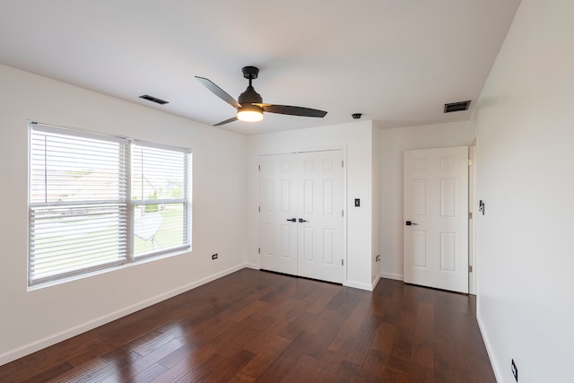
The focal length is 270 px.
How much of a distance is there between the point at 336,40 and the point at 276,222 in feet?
11.0

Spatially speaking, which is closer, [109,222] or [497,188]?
[497,188]

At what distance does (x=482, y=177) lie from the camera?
2.57 metres

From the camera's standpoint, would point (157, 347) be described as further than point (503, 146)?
Yes

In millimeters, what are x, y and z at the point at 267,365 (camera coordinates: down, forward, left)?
(1456, 2219, 161)

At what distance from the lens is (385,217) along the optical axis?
14.5 ft

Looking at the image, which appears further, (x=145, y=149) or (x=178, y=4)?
(x=145, y=149)

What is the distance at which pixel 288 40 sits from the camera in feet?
6.10

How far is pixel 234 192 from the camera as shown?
15.6ft

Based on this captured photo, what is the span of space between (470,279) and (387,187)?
68.5 inches

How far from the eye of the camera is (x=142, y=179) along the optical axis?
334cm

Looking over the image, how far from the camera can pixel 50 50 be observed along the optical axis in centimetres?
200

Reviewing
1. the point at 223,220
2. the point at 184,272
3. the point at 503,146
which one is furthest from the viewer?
the point at 223,220

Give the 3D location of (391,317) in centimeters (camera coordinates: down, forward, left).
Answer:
(144, 303, -119)

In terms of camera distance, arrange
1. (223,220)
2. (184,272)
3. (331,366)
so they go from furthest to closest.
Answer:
(223,220), (184,272), (331,366)

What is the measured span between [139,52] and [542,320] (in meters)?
2.94

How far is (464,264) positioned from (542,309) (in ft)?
9.84

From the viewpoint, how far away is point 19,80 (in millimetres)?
2316

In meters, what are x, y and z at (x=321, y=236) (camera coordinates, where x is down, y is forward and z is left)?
(0.73, 4.34, -0.57)

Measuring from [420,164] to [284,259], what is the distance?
2.71 m

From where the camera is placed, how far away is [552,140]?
1093mm

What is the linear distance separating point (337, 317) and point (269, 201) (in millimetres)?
2346

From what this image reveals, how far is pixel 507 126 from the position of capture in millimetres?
1754
